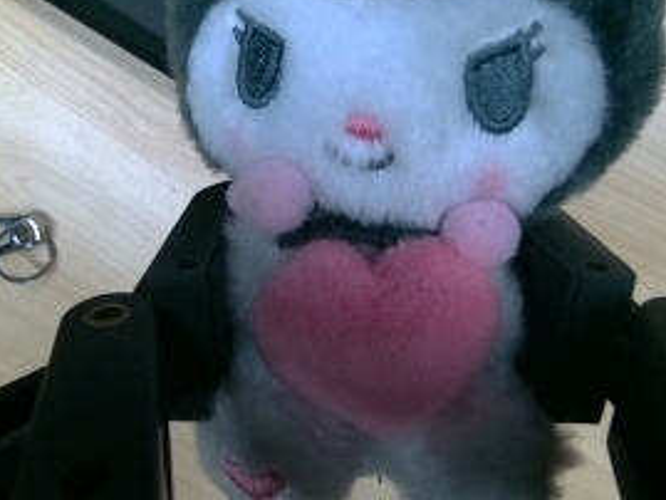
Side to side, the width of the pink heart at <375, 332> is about 30 millimeters.
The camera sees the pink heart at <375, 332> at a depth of 72 millimeters.
